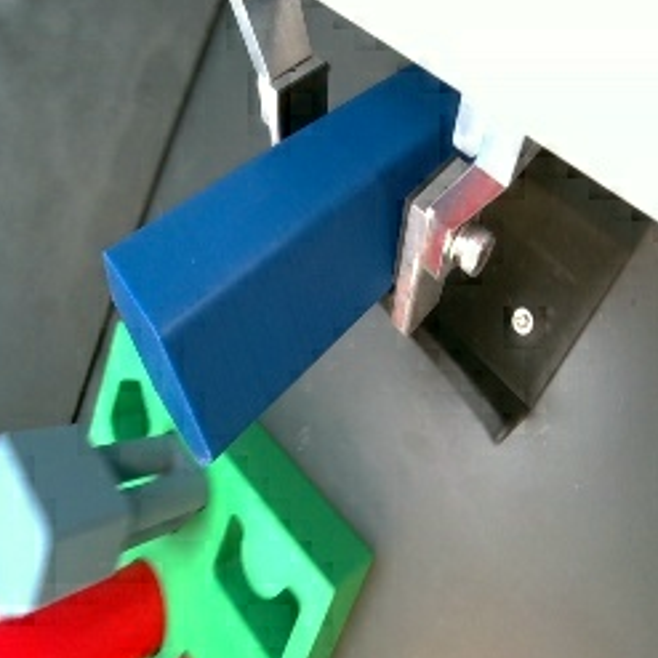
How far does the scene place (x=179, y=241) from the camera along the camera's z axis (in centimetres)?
10.5

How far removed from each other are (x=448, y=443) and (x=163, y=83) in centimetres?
31.6

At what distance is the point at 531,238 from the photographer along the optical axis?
0.696 ft

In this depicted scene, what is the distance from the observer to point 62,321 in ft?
1.341

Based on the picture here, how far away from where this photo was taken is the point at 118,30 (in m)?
0.335

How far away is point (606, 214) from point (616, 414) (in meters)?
0.071

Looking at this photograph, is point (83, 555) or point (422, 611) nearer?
point (83, 555)

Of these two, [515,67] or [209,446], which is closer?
[515,67]

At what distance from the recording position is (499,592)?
0.726 feet

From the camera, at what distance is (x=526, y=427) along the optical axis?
0.217 meters

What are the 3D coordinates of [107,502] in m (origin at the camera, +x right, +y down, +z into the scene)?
(-0.111, 0.065, 0.207)

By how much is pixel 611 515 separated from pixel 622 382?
0.048 metres

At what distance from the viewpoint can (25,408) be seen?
432 mm

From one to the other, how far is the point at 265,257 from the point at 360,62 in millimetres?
214

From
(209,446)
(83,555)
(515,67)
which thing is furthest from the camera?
(83,555)

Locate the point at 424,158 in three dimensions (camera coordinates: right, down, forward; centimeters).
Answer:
(3.2, -4.2, 13.8)

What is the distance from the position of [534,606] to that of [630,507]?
60 millimetres

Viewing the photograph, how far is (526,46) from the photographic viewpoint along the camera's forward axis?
6.6cm

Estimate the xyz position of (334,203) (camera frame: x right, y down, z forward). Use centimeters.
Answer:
(0.1, -2.6, 11.5)

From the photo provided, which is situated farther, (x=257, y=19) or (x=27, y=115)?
(x=27, y=115)

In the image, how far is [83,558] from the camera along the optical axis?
0.642 feet

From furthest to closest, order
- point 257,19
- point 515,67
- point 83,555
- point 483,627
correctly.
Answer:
point 483,627 → point 83,555 → point 257,19 → point 515,67

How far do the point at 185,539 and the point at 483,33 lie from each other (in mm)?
282
